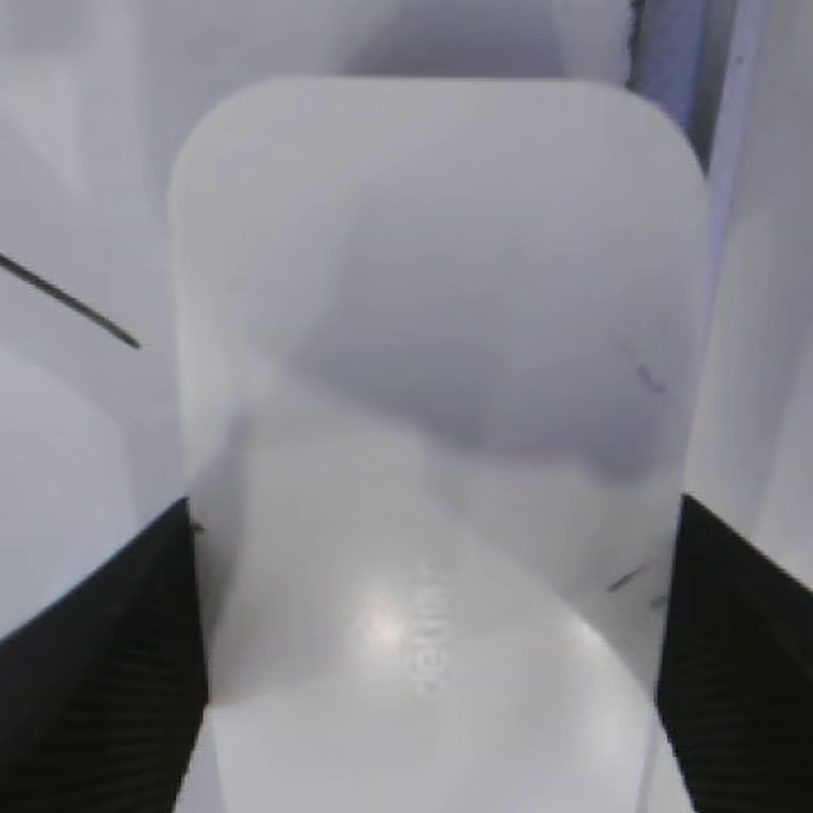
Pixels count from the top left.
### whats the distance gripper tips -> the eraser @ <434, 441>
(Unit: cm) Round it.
3 centimeters.

